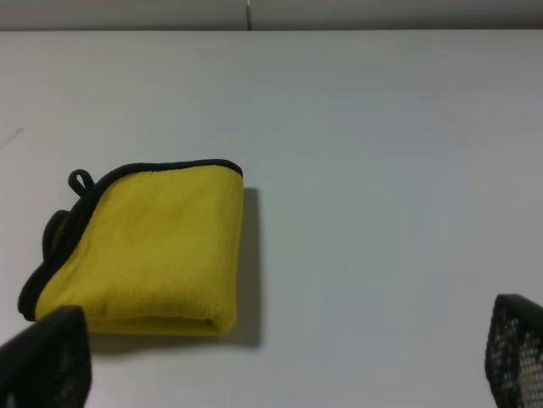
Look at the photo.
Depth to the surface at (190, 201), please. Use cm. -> The camera is 42.5 cm from the surface at (190, 201).
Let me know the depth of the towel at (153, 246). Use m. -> That's 0.395 m.
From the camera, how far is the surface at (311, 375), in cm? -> Maybe 37.4 cm.
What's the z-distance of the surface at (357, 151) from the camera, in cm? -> Somewhere near 51.3 cm.
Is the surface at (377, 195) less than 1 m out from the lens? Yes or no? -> Yes
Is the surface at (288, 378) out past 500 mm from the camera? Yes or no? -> No
